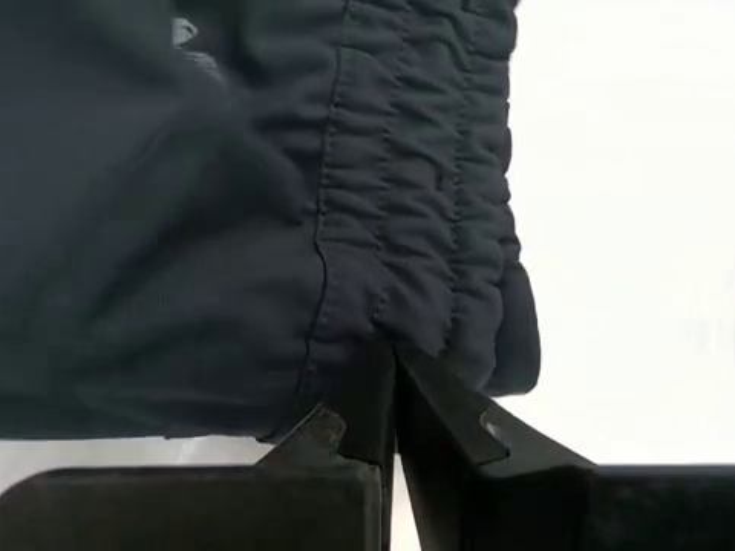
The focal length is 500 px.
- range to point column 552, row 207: 17.8 cm
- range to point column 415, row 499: 8.7 cm
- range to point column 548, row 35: 19.0 cm
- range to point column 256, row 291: 11.4 cm
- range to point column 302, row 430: 6.6 cm
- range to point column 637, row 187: 19.5 cm
